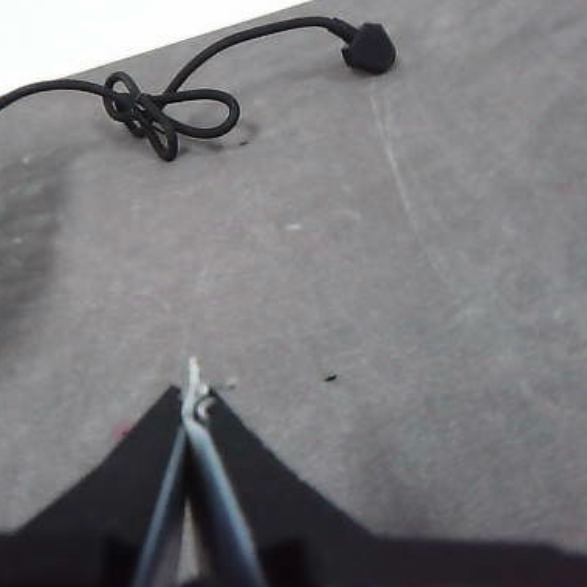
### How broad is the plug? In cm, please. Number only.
3.7

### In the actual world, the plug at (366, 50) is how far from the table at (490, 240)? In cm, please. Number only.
23.1

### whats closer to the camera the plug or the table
table

